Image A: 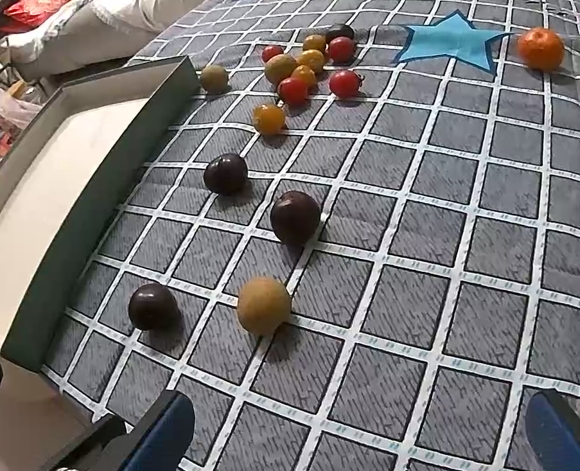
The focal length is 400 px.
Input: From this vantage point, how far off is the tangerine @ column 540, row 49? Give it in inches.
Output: Its depth is about 9.4 in.
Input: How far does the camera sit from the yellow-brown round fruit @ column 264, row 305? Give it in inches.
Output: I'd estimate 6.9 in.
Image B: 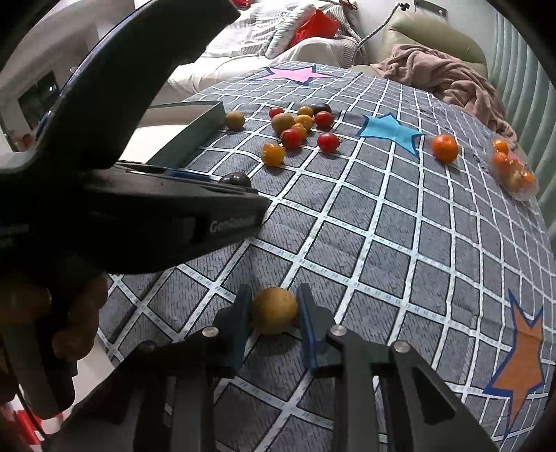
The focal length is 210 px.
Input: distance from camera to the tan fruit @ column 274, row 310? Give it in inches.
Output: I'd say 4.1 in.
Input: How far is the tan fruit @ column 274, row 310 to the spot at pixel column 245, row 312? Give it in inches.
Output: 0.7 in
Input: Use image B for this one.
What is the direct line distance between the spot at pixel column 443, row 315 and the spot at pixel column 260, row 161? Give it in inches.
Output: Around 8.3 in, point to point.
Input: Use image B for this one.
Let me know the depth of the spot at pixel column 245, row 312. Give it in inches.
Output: 3.7 in, roughly.
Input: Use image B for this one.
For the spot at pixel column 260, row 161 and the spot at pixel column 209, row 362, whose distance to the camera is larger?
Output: That's the spot at pixel column 260, row 161.
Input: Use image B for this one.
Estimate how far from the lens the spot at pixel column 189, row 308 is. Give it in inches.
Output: Looks like 5.0 in.
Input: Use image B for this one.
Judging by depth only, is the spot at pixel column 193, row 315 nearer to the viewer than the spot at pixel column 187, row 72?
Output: yes
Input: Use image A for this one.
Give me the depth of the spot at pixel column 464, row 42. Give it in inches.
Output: Roughly 11.4 in.
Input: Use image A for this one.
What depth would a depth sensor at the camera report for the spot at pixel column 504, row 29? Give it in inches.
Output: 12.0 in from the camera.
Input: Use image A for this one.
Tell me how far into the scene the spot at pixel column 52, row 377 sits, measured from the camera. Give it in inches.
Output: About 8.3 in.
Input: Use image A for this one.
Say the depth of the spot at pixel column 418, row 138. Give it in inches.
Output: That's 9.4 in.
